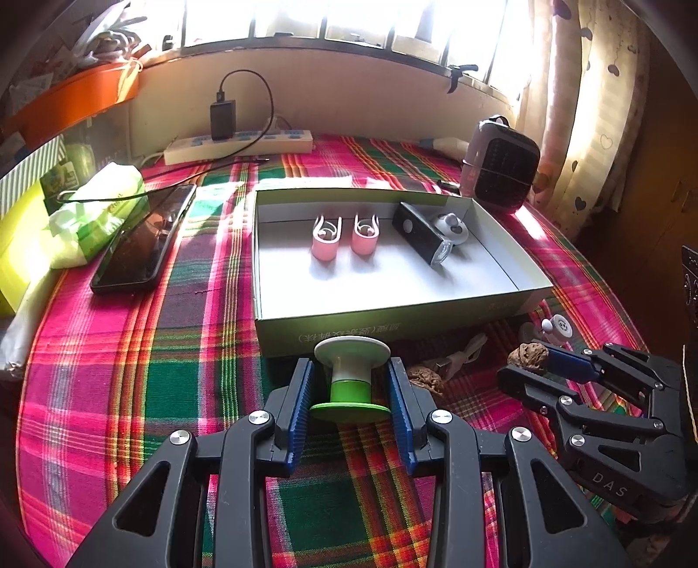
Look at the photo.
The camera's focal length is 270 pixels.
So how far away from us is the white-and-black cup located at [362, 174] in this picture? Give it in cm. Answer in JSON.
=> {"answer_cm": null}
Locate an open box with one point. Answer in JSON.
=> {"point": [392, 323]}
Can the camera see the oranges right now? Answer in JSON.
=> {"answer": false}
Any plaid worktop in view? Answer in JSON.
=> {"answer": true}
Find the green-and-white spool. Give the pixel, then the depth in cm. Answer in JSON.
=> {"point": [351, 380], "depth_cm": 10.4}
